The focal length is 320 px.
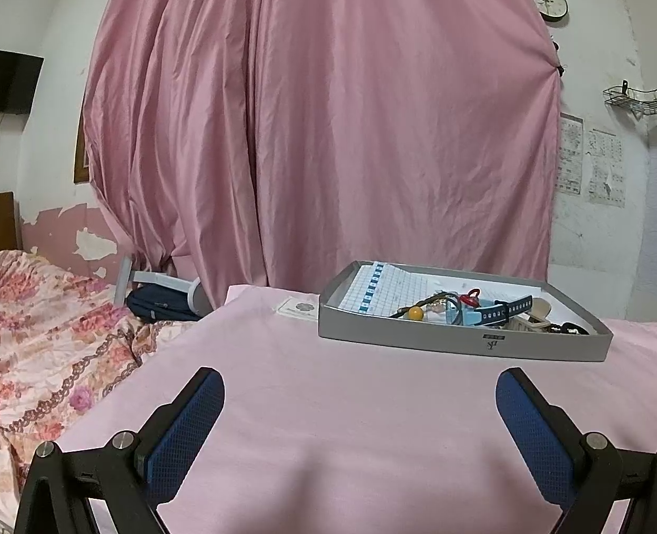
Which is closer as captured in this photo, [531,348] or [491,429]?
[491,429]

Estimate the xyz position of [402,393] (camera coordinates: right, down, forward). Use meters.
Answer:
(0.058, 0.100, 0.238)

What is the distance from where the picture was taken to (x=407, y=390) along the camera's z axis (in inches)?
9.51

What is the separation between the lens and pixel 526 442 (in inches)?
2.87

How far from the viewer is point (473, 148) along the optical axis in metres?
0.804

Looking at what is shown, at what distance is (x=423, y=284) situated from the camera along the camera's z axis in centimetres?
50.6

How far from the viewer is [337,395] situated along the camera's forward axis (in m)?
0.233

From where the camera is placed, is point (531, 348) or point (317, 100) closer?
point (531, 348)

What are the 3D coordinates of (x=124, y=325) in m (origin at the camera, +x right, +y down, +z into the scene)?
(-0.603, 0.164, 0.800)

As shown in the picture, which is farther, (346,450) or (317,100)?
(317,100)

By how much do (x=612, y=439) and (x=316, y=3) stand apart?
122.7 cm

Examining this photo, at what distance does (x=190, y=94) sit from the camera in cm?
81.6

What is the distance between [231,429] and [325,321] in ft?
0.528

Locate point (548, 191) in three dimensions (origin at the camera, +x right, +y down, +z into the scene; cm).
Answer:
(65.2, -23.4, 78.7)

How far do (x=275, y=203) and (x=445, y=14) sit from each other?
0.794 m

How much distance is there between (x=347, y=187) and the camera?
0.944m

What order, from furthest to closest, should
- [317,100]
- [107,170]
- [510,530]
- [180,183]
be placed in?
[107,170] > [317,100] > [180,183] > [510,530]

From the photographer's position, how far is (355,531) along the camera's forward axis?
0.382 feet

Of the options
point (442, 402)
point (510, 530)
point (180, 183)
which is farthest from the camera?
point (180, 183)

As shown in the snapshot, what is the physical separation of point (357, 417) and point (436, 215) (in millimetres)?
763

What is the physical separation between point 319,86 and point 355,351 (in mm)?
871

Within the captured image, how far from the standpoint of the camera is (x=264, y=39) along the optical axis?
798 mm

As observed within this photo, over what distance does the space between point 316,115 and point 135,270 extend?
0.796 meters
